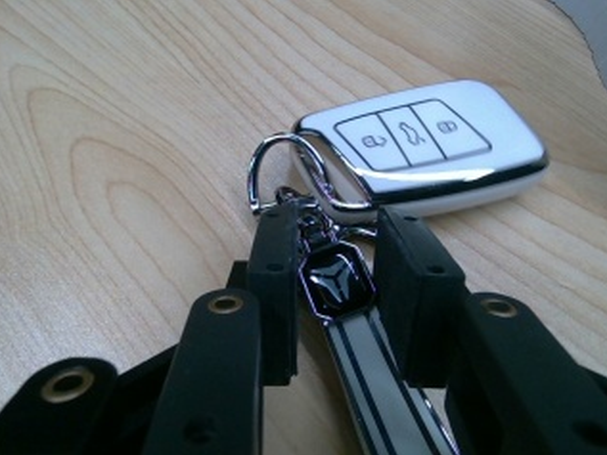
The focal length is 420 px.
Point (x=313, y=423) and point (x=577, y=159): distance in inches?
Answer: 4.6 inches
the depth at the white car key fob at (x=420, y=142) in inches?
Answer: 4.5 inches
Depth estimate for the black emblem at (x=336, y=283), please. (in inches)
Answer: 3.6 inches
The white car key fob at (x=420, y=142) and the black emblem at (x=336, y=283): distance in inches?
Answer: 1.9 inches
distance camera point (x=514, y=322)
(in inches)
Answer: 2.6 inches
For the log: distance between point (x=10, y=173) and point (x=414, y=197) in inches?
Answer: 4.7 inches
